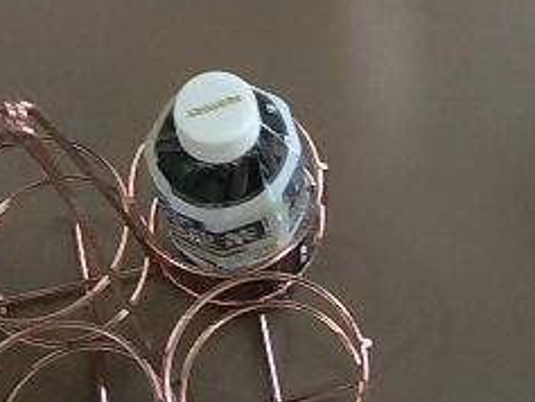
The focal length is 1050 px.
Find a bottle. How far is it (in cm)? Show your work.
Location: (226, 163)
Edge pixels: (156, 190), (302, 151)
Size in pixels = sqrt((302 - 156)^2 + (190 - 151)^2) = 151 px
Real size: about 5.8 cm
Depth = focal length * real size / size in pixels = 1050 * 5.8 / 151 = 40.3 cm
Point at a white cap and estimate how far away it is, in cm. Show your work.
Location: (217, 114)
Edge pixels: (216, 73), (216, 163)
Size in pixels = 163 - 73 = 90 px
Real size: about 3.3 cm
Depth = focal length * real size / size in pixels = 1050 * 3.3 / 90 = 38.5 cm
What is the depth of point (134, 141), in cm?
60.3
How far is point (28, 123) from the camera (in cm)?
27.6
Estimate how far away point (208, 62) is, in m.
0.624
